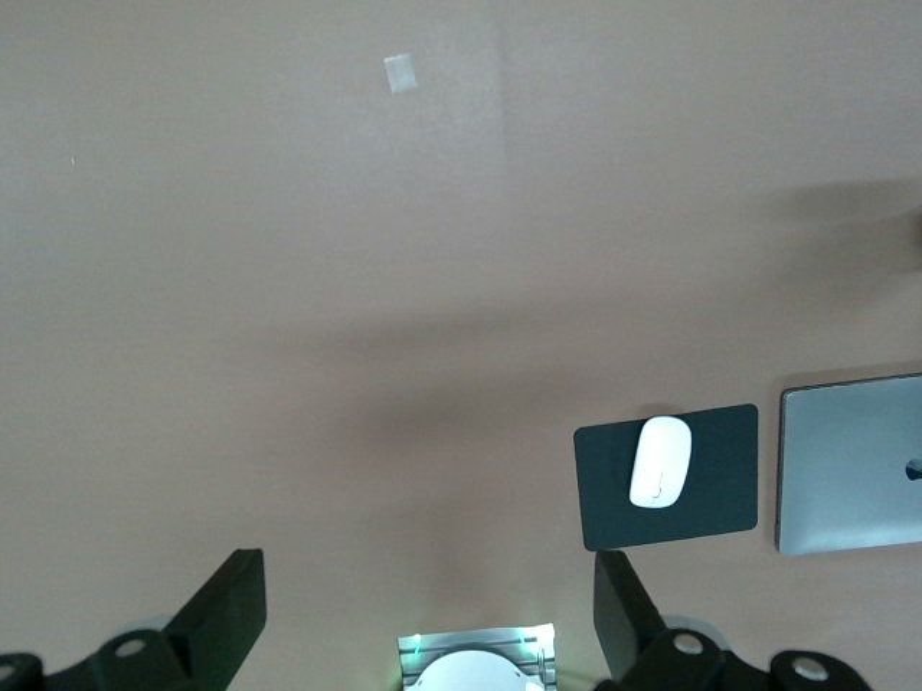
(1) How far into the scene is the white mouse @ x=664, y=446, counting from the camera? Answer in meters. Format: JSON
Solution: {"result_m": 0.608}
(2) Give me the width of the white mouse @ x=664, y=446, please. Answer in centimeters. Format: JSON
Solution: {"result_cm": 5.8}
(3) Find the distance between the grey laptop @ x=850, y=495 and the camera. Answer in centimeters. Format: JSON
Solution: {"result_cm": 64.1}
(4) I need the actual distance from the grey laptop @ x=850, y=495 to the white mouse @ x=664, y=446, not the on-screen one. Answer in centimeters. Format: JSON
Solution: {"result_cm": 23.9}
